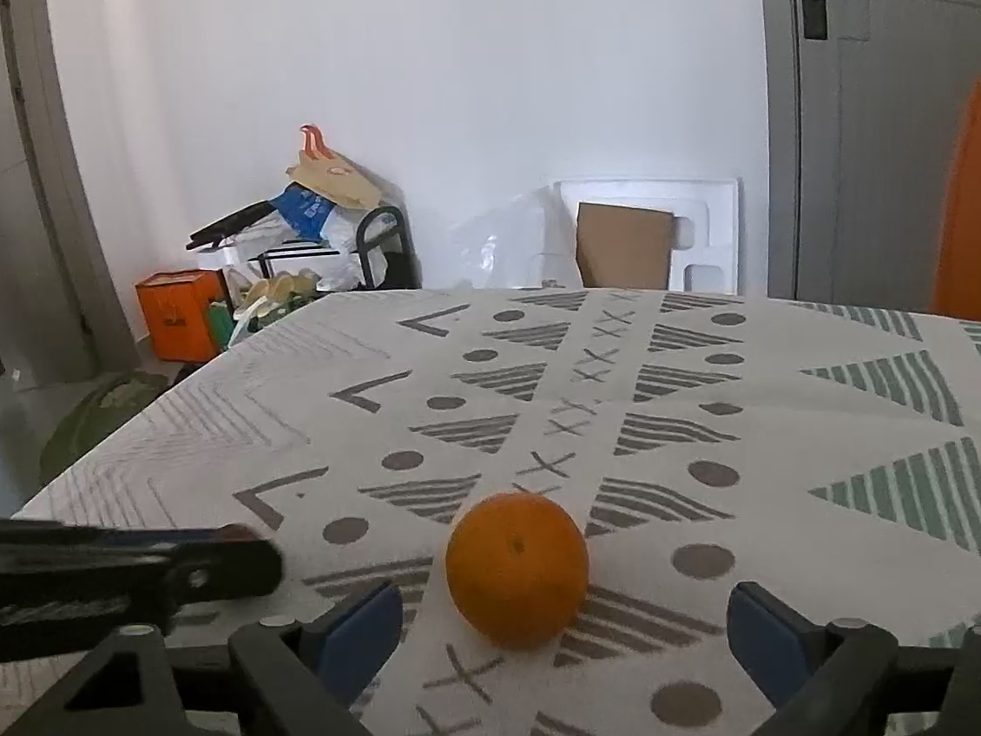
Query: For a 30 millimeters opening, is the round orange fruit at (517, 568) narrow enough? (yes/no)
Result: no
